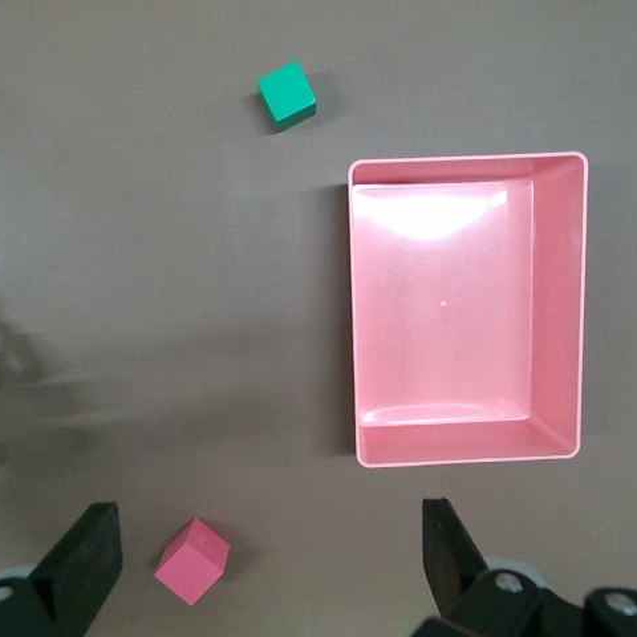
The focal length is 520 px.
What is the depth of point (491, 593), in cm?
10.1
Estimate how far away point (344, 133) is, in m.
0.597
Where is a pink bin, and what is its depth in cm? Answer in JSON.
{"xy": [469, 244], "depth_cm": 61.5}
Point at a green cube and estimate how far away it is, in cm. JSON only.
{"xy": [285, 92], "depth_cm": 54.8}
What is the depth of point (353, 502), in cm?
66.3
